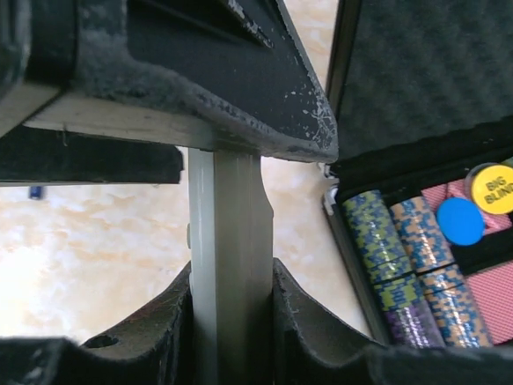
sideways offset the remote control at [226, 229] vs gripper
1 mm to the left or so.
